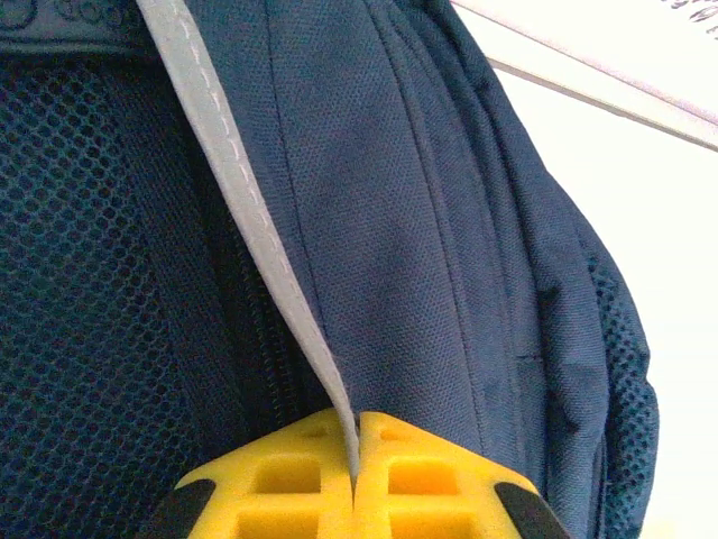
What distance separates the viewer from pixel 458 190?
11.7 centimetres

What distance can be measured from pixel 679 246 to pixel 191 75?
1.168 ft

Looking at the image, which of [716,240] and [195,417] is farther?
[716,240]

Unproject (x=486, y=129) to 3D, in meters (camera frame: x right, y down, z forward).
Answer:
(0.039, -0.042, 0.128)

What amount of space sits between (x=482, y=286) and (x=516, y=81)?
0.151 meters

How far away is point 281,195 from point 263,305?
0.023 meters

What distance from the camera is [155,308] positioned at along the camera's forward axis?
8.8cm

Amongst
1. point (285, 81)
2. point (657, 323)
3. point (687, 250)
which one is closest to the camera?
point (285, 81)

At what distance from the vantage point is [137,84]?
0.286ft

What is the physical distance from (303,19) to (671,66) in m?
0.330

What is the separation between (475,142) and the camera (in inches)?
5.02

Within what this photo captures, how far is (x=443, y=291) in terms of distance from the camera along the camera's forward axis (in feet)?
0.317

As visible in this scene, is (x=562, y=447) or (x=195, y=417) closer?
(x=195, y=417)

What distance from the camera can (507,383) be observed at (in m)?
0.124

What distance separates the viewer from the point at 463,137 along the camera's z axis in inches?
4.96

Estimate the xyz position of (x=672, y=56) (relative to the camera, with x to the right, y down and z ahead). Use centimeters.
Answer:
(21.6, -14.5, 29.3)

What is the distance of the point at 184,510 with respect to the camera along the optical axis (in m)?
0.057

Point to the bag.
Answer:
(449, 225)
